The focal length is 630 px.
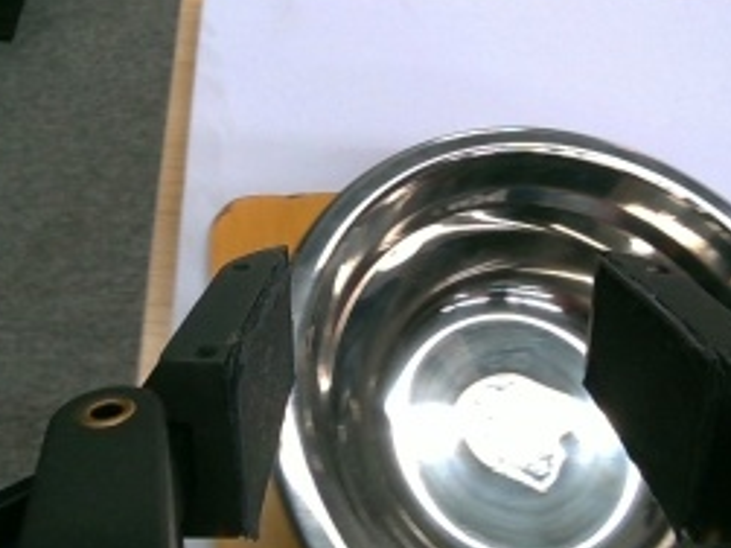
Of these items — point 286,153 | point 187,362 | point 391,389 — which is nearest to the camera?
point 187,362

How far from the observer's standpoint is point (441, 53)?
0.831 ft

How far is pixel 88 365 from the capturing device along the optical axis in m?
0.88

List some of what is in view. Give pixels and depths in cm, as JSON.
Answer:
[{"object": "steel bowl", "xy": [528, 351], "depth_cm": 18.6}]

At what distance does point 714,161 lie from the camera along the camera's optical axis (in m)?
0.24

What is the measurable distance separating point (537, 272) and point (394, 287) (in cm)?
4.4

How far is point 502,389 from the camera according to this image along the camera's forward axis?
18.2cm

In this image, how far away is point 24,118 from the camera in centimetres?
107.3

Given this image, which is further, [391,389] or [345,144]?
[345,144]

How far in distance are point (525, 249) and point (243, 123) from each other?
0.11m

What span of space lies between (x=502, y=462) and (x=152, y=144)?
1.01 meters

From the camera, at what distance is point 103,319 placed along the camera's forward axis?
0.92 m

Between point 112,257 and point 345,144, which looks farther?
point 112,257

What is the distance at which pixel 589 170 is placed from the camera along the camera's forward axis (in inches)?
6.62

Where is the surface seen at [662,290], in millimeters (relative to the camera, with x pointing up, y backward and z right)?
(-2, -87, 42)

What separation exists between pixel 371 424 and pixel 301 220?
71mm

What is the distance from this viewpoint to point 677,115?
9.85 inches

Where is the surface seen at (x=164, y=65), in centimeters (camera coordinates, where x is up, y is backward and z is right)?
(37.9, -115.3, -36.4)
